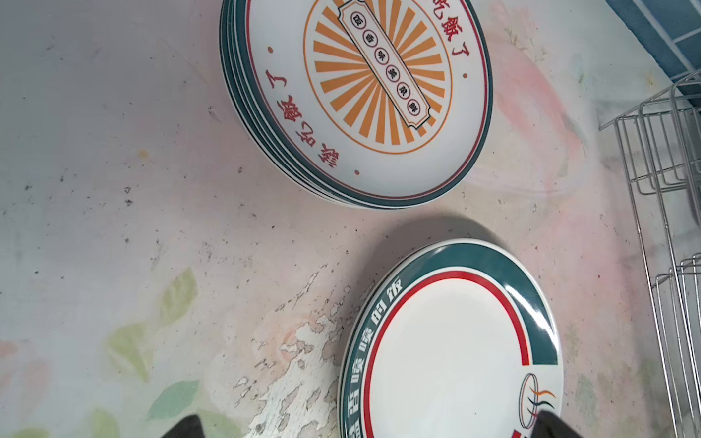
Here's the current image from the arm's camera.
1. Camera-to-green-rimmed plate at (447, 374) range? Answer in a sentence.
From the viewpoint of this photo, the green-rimmed plate at (447, 374) is 0.261m away.
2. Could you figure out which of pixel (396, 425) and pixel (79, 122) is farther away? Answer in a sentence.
Of the two, pixel (396, 425) and pixel (79, 122), the farther is pixel (396, 425).
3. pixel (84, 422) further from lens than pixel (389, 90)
no
